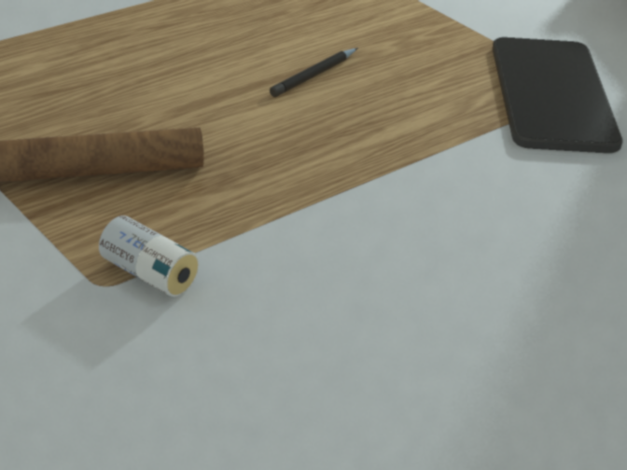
The distance between the camera and the phone at (554, 96) comes out to 792 mm.
From the look of it, the pen at (310, 73) is 804 mm from the camera.
In this image, the depth of the battery at (148, 255) is roughly 598 mm.
Along the camera's viewing axis, the spot at (341, 340) is 586 mm out.
Comparing the spot at (214, 266) with the spot at (593, 48), the nearer to the camera is the spot at (214, 266).
